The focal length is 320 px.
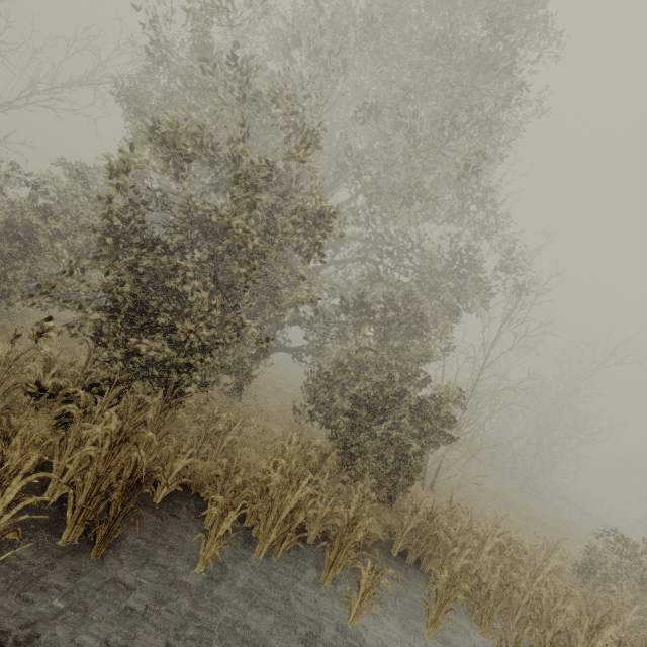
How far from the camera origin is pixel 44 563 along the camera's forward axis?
155 inches

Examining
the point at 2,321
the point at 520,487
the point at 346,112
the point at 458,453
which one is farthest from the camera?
the point at 458,453

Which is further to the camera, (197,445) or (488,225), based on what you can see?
(488,225)

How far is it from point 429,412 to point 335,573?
476cm

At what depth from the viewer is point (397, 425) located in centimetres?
932

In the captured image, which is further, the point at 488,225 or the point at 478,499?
the point at 478,499

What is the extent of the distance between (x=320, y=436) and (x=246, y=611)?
9042 mm

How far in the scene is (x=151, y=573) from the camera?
447 cm

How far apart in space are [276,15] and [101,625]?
653 inches

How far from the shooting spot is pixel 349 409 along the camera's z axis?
28.5 feet

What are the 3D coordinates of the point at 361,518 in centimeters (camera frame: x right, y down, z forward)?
(68, 351, 584)

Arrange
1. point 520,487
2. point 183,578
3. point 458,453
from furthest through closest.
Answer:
point 458,453 → point 520,487 → point 183,578

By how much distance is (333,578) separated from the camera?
20.0ft

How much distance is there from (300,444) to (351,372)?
2.73m

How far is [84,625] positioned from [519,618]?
28.0 ft

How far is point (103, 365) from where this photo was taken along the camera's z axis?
259 inches

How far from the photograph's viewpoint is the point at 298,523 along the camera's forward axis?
5922 mm

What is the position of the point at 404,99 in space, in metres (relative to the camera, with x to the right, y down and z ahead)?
(2.47, -6.79, 9.80)

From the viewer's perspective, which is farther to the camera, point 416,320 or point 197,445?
point 416,320

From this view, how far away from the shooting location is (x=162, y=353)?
6184mm

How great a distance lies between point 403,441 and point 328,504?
2597 mm

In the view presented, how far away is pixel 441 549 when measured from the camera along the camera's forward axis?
7.34m

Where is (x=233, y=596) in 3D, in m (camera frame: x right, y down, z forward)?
(-1.33, 4.01, 4.74)
